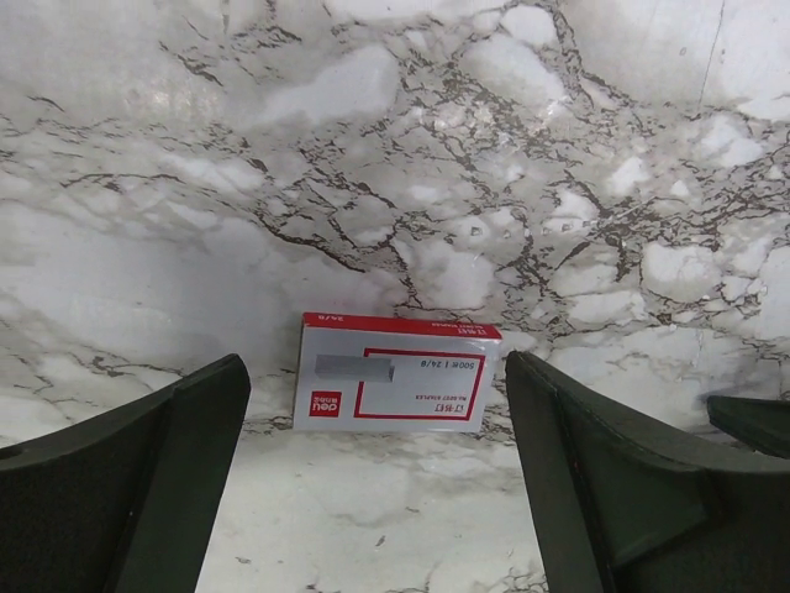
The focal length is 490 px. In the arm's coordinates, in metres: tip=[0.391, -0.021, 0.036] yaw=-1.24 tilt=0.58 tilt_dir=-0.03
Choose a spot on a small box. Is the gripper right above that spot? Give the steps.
Small box: pixel (374, 373)
Spot straight below the gripper: (368, 345)
Gap right in the image ≈ 0.001 m
Gap up in the image ≈ -0.011 m
Image right, in the arm's axes = (cos(yaw), sin(yaw)) = (cos(-1.24), sin(-1.24)) = (0.325, -0.946)
Image up, in the arm's axes = (-sin(yaw), cos(yaw)) = (0.946, 0.325)
Move = gap right × image right + gap up × image up = 0.001 × (0.325, -0.946) + (-0.011) × (0.946, 0.325) = (-0.010, -0.005) m
New position = tip + move = (0.391, -0.021) + (-0.010, -0.005) = (0.381, -0.026) m
Distance to move = √((-0.010)² + (-0.005)²) = 0.011 m
Lined up (within 0.02 m)? 0.011 < 0.02, so yes
